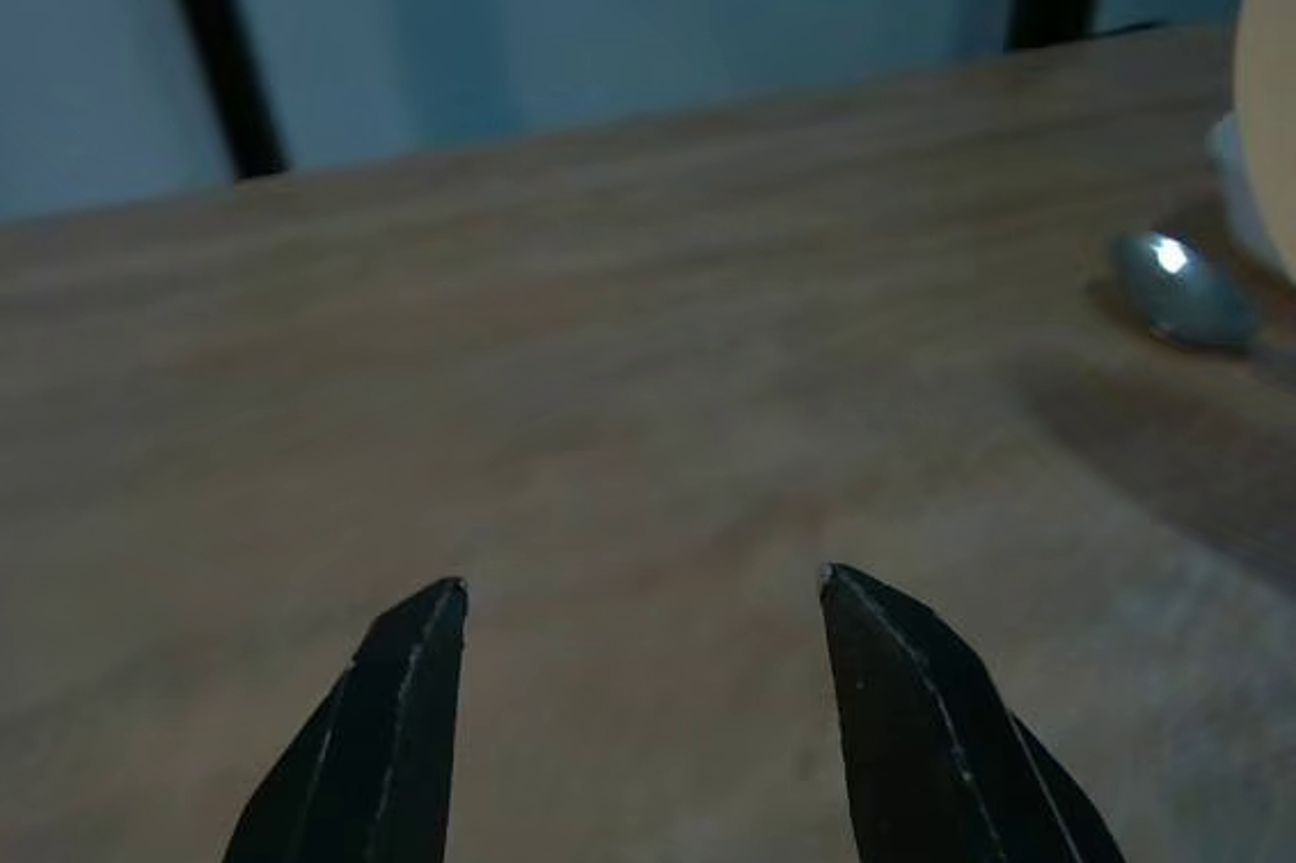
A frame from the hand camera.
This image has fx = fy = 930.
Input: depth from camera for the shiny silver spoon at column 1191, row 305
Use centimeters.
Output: 32.0 cm
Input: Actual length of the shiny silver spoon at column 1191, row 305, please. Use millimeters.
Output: 56 mm
